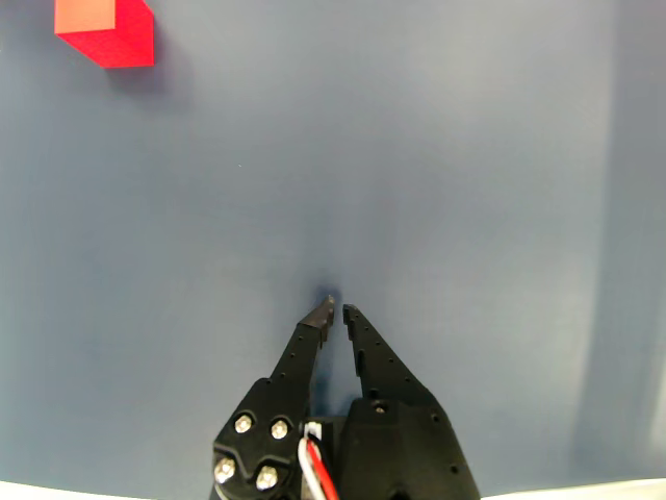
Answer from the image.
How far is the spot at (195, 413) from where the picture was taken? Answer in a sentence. It's roughly 17.3 cm from the lens.
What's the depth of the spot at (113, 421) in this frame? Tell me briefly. 17.2 cm from the camera.
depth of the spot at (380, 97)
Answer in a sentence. I'd estimate 15.8 cm.
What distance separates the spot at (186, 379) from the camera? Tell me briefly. 17.0 cm from the camera.
